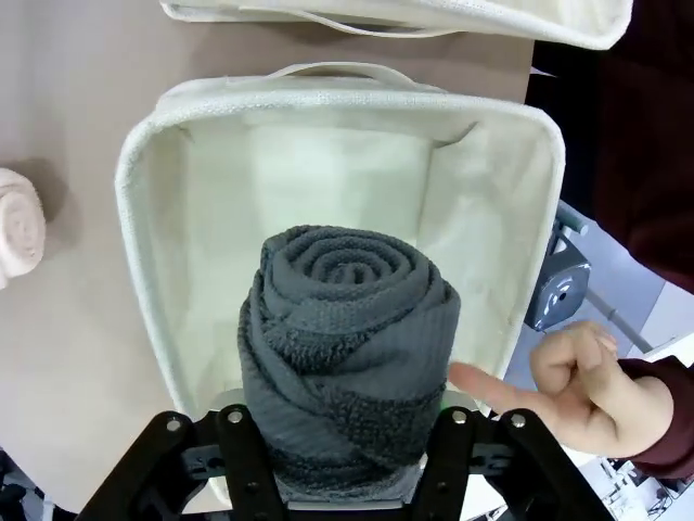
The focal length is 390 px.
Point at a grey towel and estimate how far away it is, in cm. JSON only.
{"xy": [348, 322], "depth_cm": 9.1}
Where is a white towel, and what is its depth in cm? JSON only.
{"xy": [23, 223], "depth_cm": 18.7}
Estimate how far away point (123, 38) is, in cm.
18.8
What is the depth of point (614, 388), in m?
0.17
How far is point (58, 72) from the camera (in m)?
0.18
